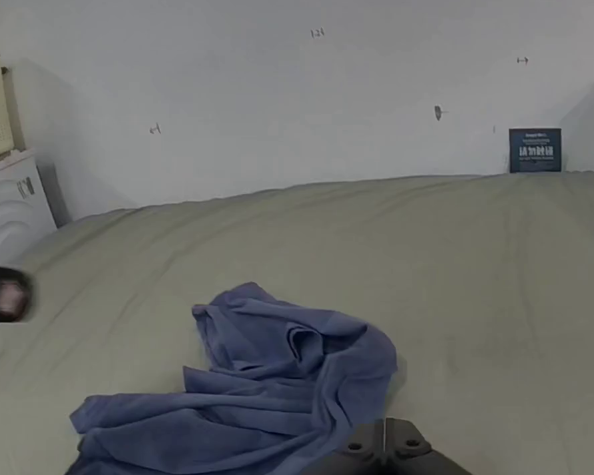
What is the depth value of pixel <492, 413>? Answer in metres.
Roughly 0.30 m.
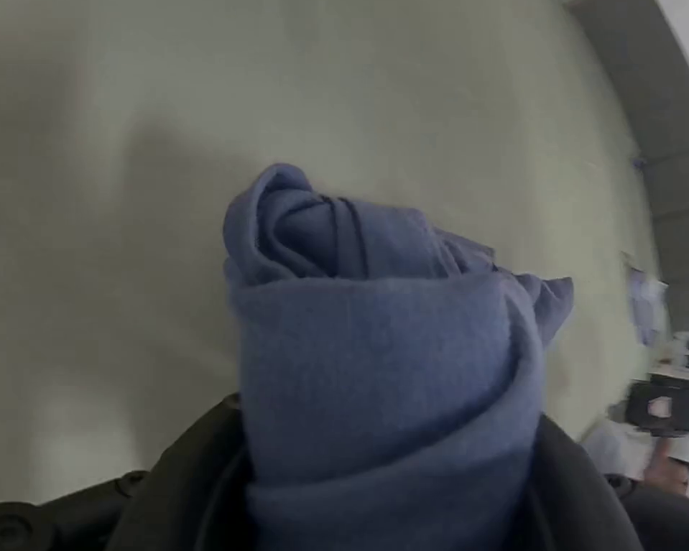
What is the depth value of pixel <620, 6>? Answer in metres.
Roughly 0.90 m.
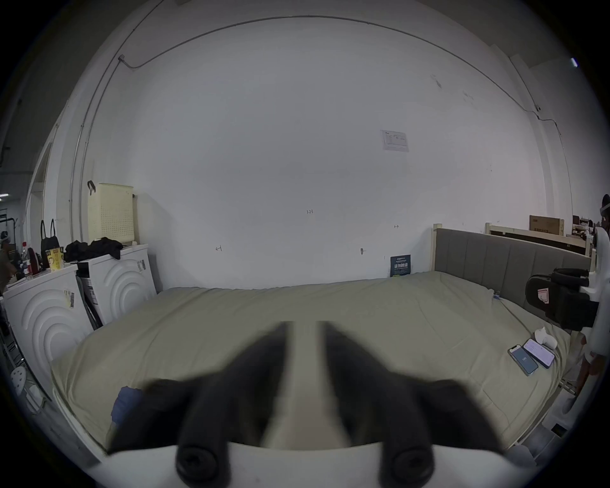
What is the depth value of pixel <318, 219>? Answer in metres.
Roughly 1.16 m.
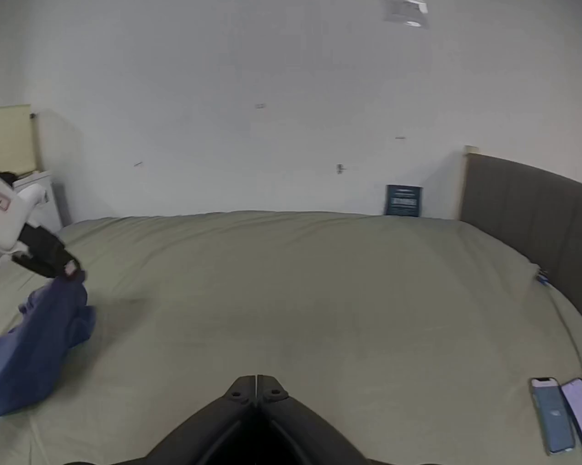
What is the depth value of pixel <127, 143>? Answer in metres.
Roughly 1.13 m.
